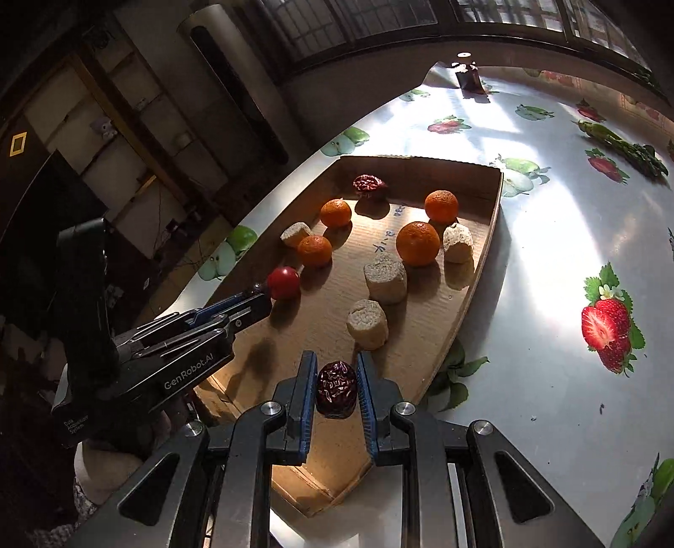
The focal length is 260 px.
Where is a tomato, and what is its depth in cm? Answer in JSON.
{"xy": [283, 283], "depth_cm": 22.6}
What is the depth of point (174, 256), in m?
1.53
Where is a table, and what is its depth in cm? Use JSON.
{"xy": [548, 253], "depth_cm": 16.0}
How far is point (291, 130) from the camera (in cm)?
167.2
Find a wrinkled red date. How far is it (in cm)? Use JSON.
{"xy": [336, 390], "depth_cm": 10.4}
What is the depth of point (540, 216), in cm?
18.0
